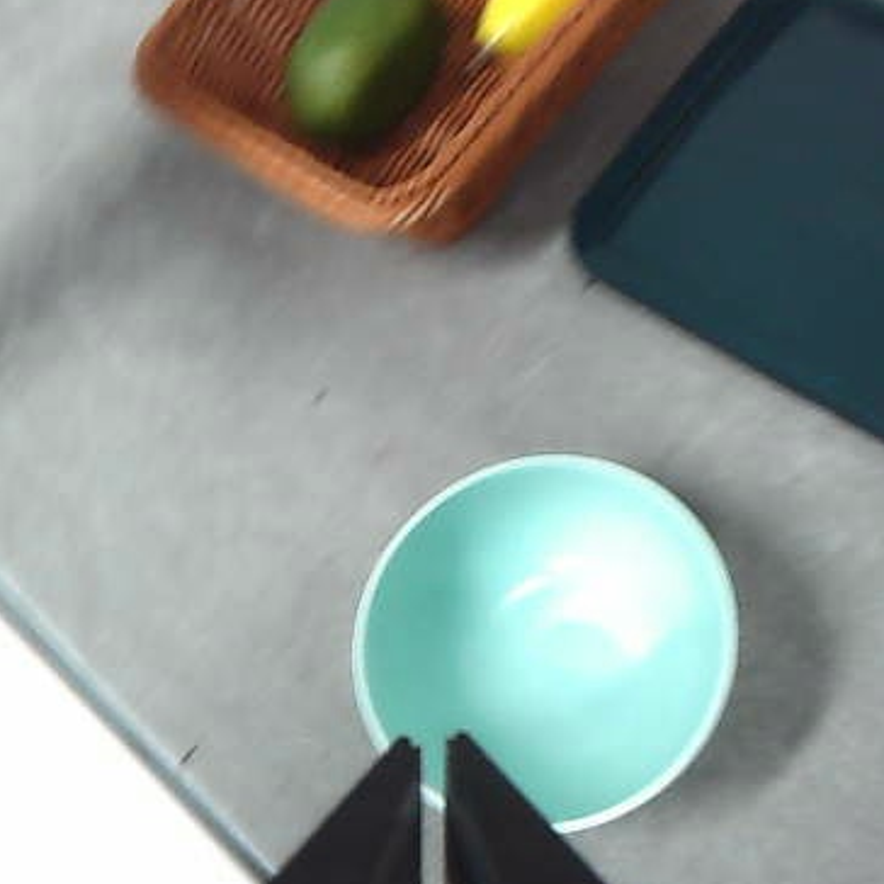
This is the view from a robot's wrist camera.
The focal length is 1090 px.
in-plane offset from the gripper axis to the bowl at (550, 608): Right 0.044 metres, down 0.105 metres.
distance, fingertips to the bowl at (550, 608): 0.278 metres.
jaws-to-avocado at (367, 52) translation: Left 0.026 metres, up 0.084 metres, forward 0.408 metres.
